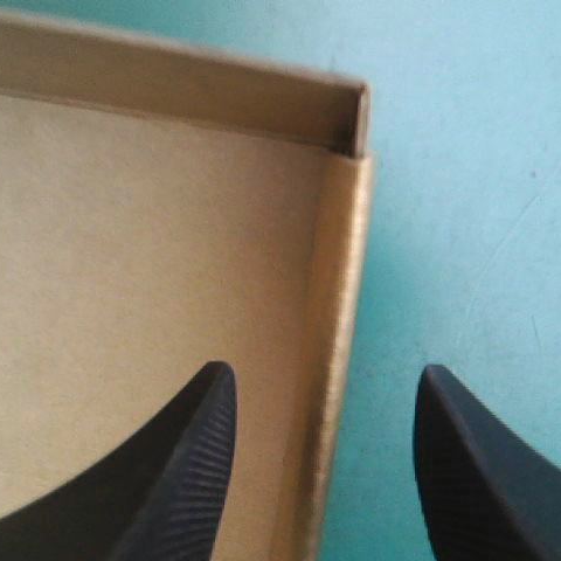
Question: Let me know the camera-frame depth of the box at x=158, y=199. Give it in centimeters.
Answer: About 20.4 cm.

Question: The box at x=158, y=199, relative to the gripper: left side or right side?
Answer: Left.

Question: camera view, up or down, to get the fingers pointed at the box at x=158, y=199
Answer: Up.

